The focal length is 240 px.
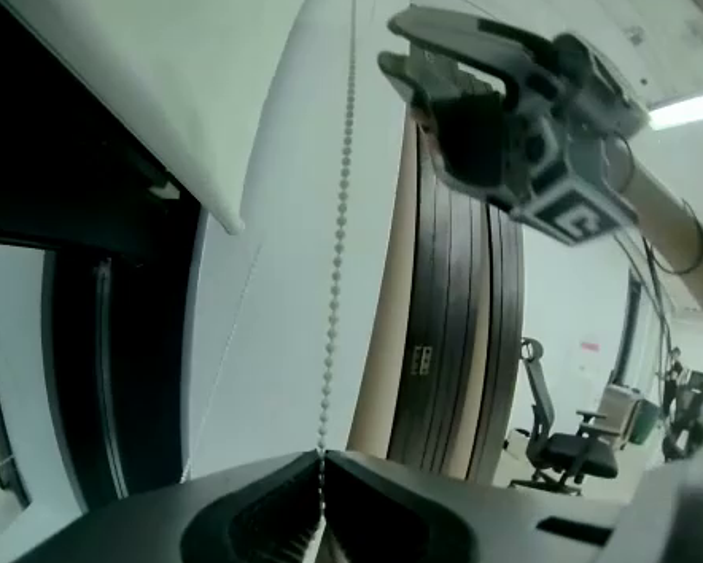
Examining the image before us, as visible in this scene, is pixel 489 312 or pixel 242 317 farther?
pixel 489 312

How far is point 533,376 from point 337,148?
1837 mm

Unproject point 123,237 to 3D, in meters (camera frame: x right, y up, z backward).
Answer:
(-0.212, 0.053, -0.172)

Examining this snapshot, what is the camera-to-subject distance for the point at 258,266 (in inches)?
11.63

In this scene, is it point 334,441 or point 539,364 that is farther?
point 539,364

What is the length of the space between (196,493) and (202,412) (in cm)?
29.0

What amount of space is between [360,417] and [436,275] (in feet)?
1.00

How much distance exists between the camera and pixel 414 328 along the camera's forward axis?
0.43 metres

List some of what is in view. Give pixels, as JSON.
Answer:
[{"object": "window glass", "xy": [11, 385]}, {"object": "bead chain", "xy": [339, 236]}, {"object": "office chair", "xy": [570, 441]}]

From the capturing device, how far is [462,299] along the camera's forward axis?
57.1 centimetres

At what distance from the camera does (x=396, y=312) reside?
1.349 ft

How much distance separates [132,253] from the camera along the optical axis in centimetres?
19.5

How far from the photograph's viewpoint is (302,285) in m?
0.32

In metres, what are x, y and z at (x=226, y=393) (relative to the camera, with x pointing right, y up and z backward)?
(-0.169, -0.149, -0.272)

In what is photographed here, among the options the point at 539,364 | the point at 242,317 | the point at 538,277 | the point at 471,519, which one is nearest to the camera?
the point at 471,519

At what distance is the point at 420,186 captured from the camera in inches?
17.75

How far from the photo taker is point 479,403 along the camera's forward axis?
0.60 meters

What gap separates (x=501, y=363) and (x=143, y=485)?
34.57 inches
